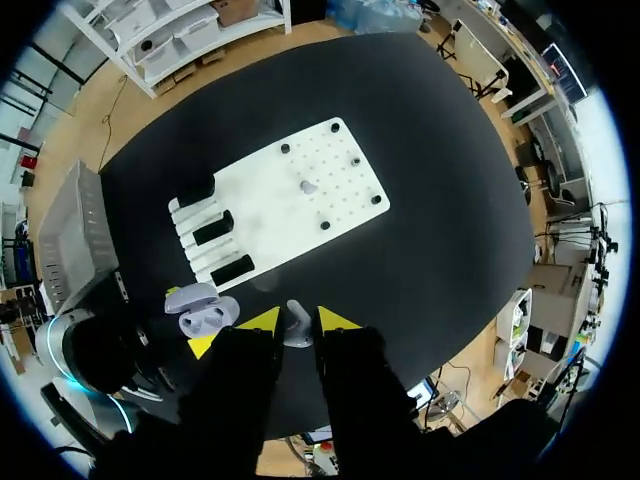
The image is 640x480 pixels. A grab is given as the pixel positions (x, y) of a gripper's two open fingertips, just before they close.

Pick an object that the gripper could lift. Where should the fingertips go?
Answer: [[212, 215], [225, 243]]

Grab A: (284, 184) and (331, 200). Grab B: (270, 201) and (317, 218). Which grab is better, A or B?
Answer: A

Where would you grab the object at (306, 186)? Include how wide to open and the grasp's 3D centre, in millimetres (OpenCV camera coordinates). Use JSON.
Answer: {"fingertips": [[300, 203], [314, 181]], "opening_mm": 35, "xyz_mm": [0, -54, 276]}

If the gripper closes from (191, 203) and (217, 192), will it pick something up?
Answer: No

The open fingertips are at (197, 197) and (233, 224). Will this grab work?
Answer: No

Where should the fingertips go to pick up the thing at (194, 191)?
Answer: [[187, 181], [219, 206]]

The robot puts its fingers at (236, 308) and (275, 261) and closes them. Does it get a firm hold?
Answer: No

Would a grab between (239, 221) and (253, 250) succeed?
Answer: No

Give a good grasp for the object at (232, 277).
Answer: [[230, 254], [244, 282]]

